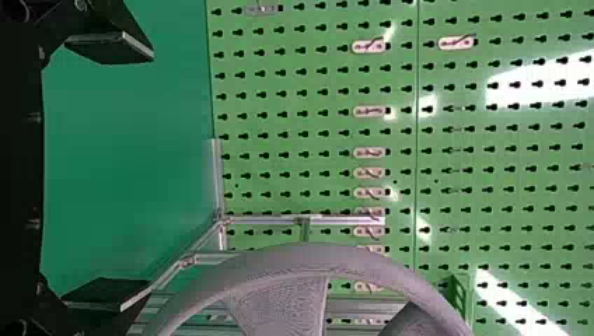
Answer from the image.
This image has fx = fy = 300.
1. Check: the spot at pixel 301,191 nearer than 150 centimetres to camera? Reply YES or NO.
YES.
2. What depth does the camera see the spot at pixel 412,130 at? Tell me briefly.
73.3 centimetres or so.
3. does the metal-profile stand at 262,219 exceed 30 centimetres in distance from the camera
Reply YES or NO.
YES.
